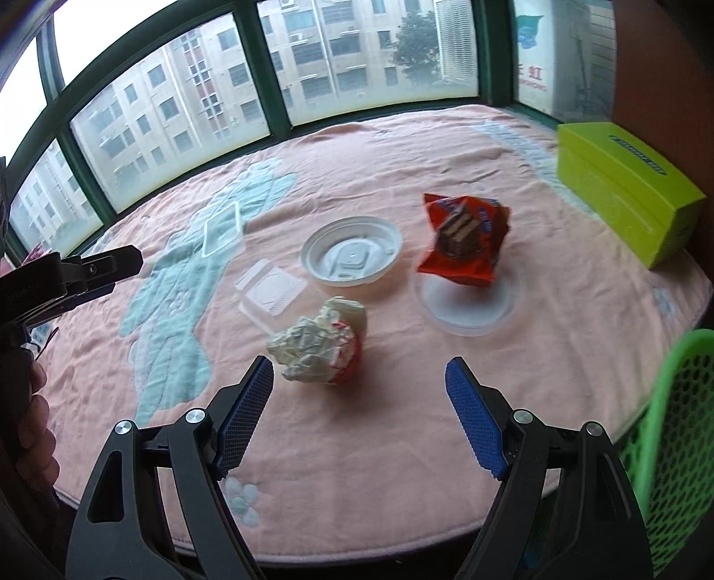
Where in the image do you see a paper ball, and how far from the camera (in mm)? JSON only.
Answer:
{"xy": [319, 348], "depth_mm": 155}

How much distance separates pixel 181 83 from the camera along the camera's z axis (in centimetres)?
43.0

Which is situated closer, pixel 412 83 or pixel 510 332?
pixel 510 332

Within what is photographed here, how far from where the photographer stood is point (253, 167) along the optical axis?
0.514 metres

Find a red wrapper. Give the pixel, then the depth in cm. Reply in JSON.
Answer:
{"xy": [464, 241], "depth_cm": 20.2}

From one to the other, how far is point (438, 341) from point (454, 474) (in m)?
0.095

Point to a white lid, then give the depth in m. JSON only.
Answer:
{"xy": [352, 256], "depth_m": 0.261}

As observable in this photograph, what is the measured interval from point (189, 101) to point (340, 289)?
0.671 metres

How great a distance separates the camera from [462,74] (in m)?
0.574

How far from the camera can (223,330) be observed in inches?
9.35

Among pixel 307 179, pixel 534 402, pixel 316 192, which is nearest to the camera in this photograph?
pixel 534 402

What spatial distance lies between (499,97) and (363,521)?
0.936m

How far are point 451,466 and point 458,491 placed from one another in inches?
0.69

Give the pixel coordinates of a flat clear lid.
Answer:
[467, 307]

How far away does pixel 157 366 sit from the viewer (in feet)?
0.728

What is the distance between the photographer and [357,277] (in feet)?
0.801

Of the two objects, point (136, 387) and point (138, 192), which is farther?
point (138, 192)

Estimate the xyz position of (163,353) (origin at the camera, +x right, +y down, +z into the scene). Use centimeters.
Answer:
(-20.9, 6.9, 23.3)

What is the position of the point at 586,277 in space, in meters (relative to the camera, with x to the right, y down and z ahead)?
(0.214, -0.010, 0.194)

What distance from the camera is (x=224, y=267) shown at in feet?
0.987

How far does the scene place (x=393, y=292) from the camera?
22.9cm
